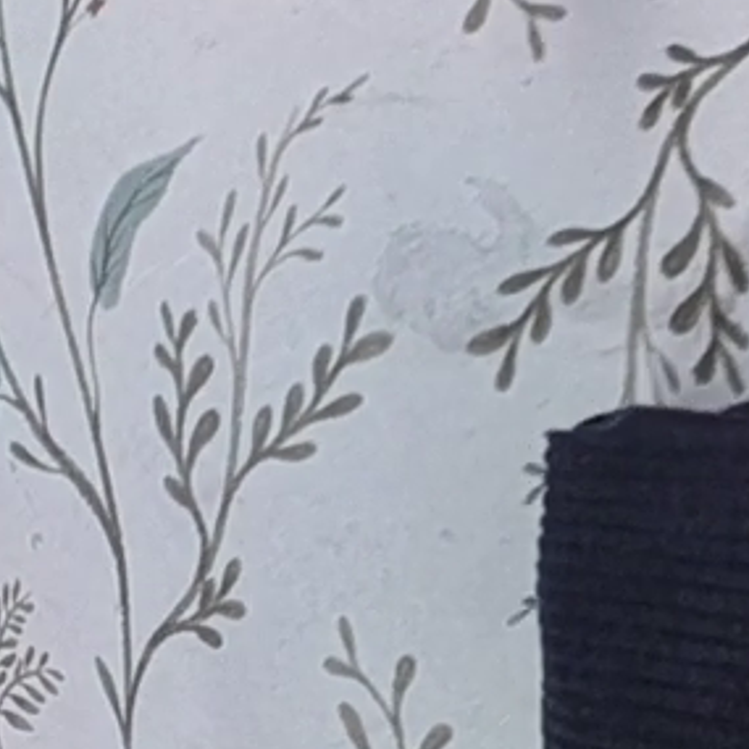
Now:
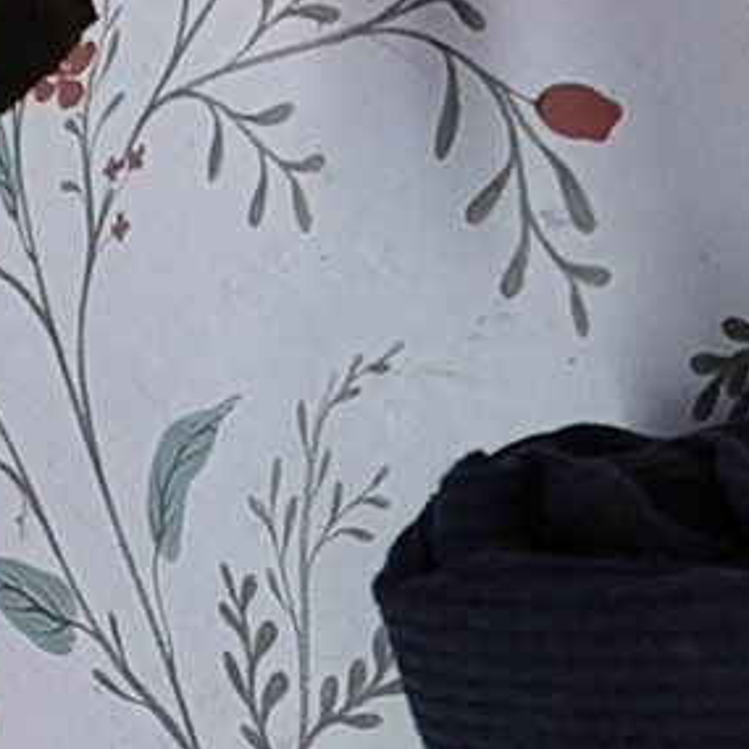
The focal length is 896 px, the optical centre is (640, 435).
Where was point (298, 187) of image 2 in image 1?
out of view
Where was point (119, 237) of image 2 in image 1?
[93, 13]
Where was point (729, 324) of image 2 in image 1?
[672, 50]
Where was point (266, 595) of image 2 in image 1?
[206, 328]
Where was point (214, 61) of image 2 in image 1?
out of view
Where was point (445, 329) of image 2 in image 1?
[409, 62]
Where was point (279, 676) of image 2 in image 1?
[211, 415]
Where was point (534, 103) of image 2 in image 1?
out of view
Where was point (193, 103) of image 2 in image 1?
out of view
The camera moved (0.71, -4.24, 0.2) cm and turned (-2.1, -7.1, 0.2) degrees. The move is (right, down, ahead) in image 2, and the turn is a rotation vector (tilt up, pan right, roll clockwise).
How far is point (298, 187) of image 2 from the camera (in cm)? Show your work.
Match in image 1: out of view, so can't triangulate
Depth ≈ 11.7 cm
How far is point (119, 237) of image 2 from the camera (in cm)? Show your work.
Match in image 1: (93, 13)
Lens distortion: too large to triangulate
Depth ≈ 12.4 cm
